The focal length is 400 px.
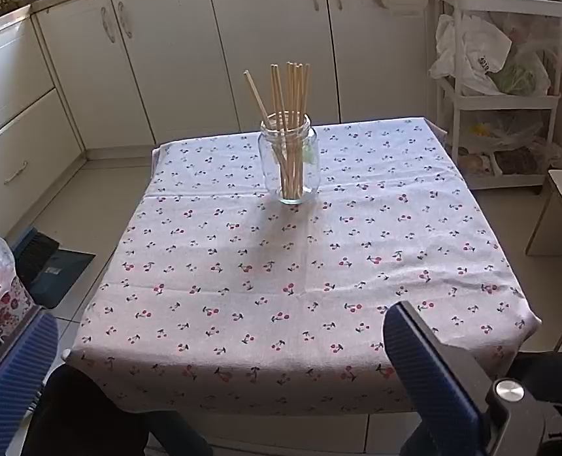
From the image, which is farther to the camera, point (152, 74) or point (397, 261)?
point (152, 74)

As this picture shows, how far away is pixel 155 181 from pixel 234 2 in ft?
2.610

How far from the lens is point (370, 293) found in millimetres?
440

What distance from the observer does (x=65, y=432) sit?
36.7 centimetres

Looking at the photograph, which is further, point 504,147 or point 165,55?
point 165,55

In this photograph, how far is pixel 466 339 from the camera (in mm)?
368

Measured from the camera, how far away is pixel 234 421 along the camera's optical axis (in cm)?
75.5

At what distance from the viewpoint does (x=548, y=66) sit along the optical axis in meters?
0.907

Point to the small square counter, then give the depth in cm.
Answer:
[251, 283], 47.5 cm

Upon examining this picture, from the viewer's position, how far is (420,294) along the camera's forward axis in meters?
0.426

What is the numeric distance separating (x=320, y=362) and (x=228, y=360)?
0.092 meters

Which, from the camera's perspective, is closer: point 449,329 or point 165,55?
point 449,329

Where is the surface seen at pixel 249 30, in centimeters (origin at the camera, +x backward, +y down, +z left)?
(-120.0, -64.3, 8.7)

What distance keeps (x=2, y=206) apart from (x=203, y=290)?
114.1cm

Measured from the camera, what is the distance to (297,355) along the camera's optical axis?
0.387 meters

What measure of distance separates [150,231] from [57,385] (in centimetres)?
26.1

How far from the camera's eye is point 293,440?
2.340ft

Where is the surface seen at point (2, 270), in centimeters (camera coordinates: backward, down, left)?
(-72.1, 10.5, 59.7)
